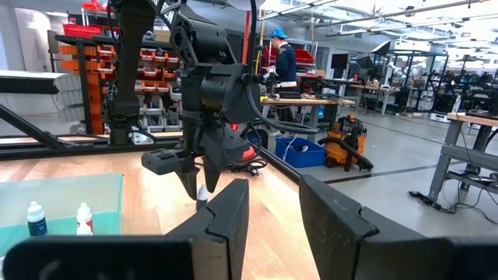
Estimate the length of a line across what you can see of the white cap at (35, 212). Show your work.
True size ≈ 2.6 cm
Edge pixels: (35, 201), (35, 221)
Size in the image = 221 − 201 = 20 px
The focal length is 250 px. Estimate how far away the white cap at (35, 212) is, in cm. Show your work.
Distance = focal length × true size / size in the image = 250 × 2.6 / 20 = 32.5 cm
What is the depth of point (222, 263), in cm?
5.1
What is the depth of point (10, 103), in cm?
339.9
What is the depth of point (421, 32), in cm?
527.1
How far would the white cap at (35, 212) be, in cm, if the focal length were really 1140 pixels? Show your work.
Distance = focal length × true size / size in the image = 1140 × 2.6 / 20 = 148.2 cm
